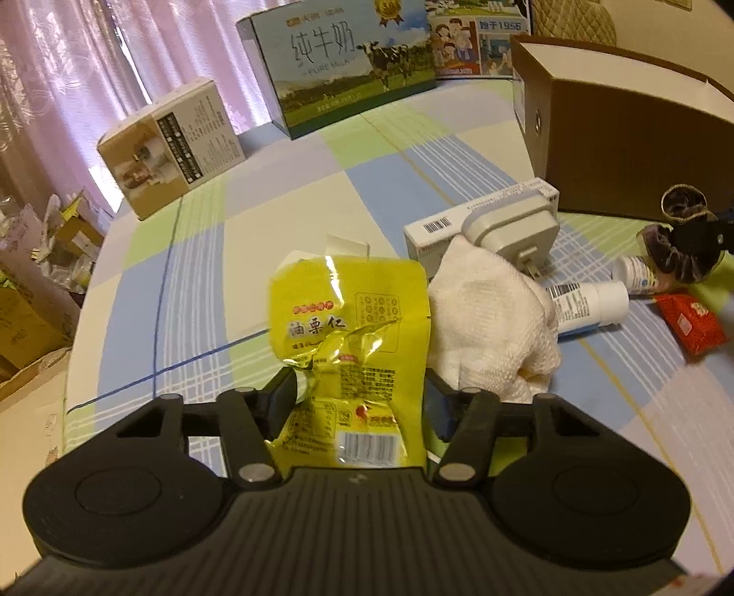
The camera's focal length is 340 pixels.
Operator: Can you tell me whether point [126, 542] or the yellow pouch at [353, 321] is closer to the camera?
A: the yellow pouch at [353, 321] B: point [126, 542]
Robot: B
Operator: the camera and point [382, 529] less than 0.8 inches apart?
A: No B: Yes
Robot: A
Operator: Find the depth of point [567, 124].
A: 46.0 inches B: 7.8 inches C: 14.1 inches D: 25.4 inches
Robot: B
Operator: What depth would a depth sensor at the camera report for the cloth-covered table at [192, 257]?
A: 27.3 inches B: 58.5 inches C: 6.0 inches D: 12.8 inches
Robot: D
